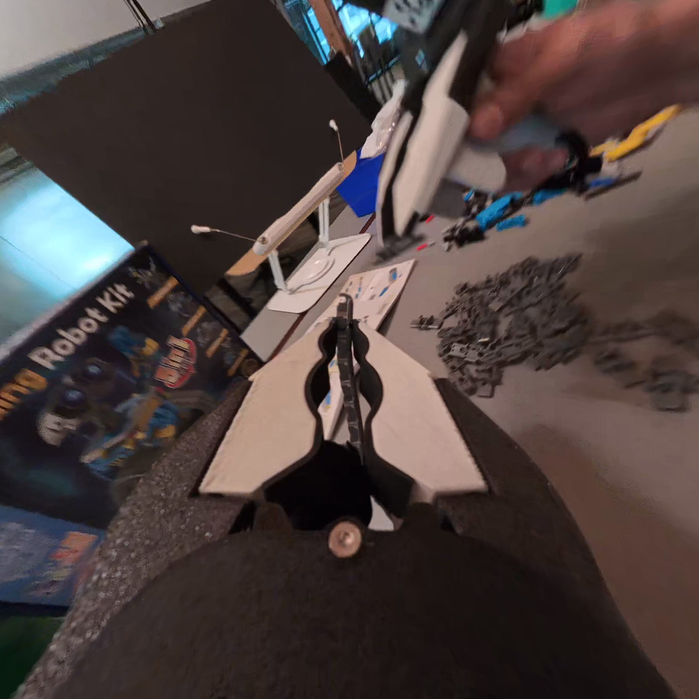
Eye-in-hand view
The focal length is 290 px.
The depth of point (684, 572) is 13.1 centimeters.
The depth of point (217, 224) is 41.7 centimeters.
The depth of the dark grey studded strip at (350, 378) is 14.1 centimeters.
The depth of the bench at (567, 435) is 18.9 centimeters.
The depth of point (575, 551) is 5.4 centimeters.
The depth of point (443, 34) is 16.1 centimeters.
